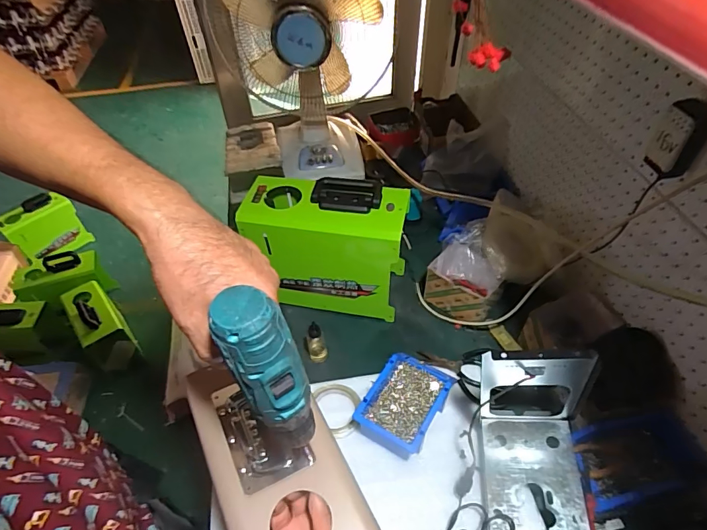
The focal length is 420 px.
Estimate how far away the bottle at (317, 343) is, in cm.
81.3
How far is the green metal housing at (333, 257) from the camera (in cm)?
83.9
